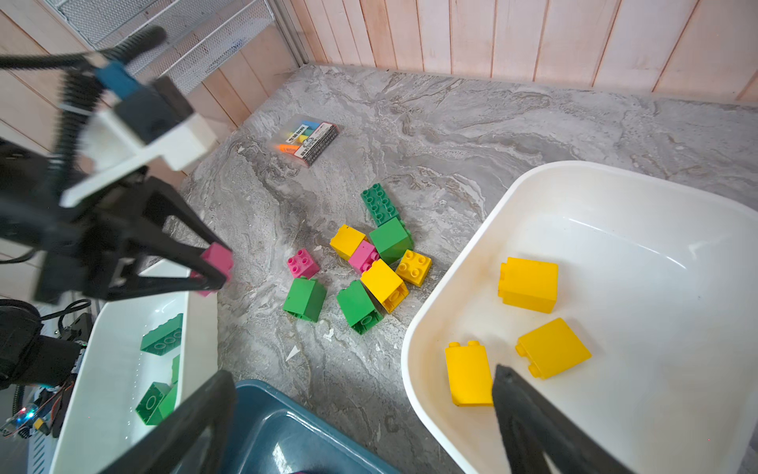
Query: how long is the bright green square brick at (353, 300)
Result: around 50 mm
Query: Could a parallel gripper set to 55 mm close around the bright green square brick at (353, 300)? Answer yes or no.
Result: yes
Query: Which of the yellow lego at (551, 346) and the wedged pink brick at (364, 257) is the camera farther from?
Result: the wedged pink brick
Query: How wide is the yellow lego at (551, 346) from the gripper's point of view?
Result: around 41 mm
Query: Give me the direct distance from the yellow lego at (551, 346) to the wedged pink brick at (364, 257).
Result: around 186 mm
